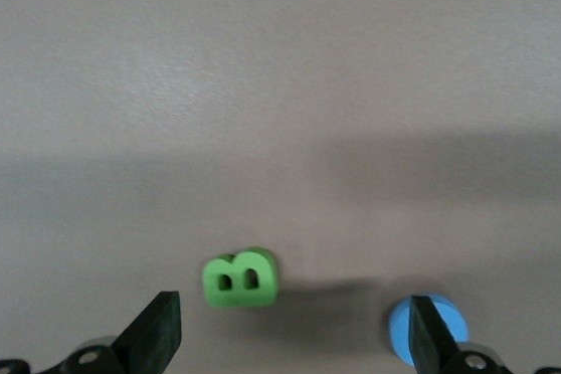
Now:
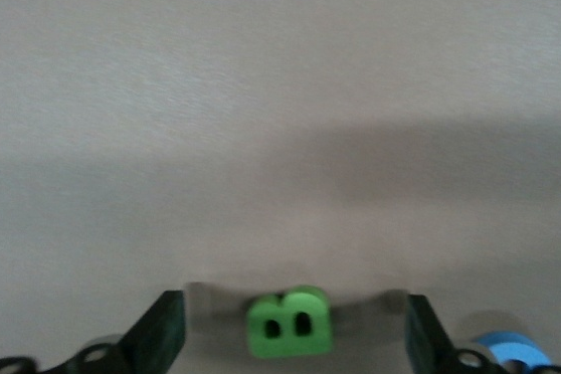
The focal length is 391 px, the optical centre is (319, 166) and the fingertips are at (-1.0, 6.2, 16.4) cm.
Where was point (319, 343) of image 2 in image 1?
[264, 295]
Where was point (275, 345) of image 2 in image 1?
[227, 296]
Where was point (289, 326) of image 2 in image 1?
[238, 280]
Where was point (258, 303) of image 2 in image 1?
[214, 259]
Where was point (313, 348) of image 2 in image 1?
[259, 300]
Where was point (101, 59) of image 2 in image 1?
[98, 56]
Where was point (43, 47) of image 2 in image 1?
[38, 37]
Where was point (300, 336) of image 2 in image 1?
[248, 289]
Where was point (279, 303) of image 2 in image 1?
[231, 260]
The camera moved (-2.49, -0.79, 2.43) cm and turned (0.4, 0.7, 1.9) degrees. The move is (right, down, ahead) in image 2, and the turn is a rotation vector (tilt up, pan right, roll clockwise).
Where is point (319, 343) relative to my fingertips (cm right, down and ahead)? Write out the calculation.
In image 1: (264, 295)
Lens distortion: small
Corrected for the turn = (264, 295) rotated by (-0.4, -0.7, -1.9) degrees = (263, 300)
Disparity in x = 263 - 319 = -56 px
Pixels from centre = 263 - 319 = -56 px
Depth = (focal length × move right - pixels from centre × move ahead) / disparity = (391 × (-2.49) - (-56) × 2.43) / (-56) = (-973.59 - (-136.08)) / (-56) = -837.51 / (-56) = 15.0 cm
Right of the camera = (x - centre x) × depth / focal length = (319 - 319) × 15.0 / 391 = 0.0 cm
Down from the camera = (y - centre y) × depth / focal length = (343 - 166) × 15.0 / 391 = 6.8 cm
From the fingertips = (right, down, depth) - fingertips = (0.0, 6.8, 15.0) - (-1.0, 6.2, 16.4) = (1.0, 0.6, -1.4) cm
Between the fingers? yes
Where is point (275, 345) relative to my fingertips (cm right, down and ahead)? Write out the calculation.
In image 1: (227, 296)
Lens distortion: small
Corrected for the turn = (227, 296) rotated by (-0.4, -0.7, -1.9) degrees = (226, 302)
Disparity in x = 226 - 275 = -49 px
Pixels from centre = 226 - 319 = -93 px
Depth = (focal length × move right - pixels from centre × move ahead) / disparity = (391 × (-2.49) - (-93) × 2.43) / (-49) = (-973.59 - (-225.99)) / (-49) = -747.6 / (-49) = 15.3 cm
Right of the camera = (x - centre x) × depth / focal length = (275 - 319) × 15.3 / 391 = -1.7 cm
Down from the camera = (y - centre y) × depth / focal length = (345 - 166) × 15.3 / 391 = 7.0 cm
From the fingertips = (right, down, depth) - fingertips = (-1.7, 7.0, 15.3) - (-1.0, 6.2, 16.4) = (-0.7, 0.8, -1.1) cm
Between the fingers? yes
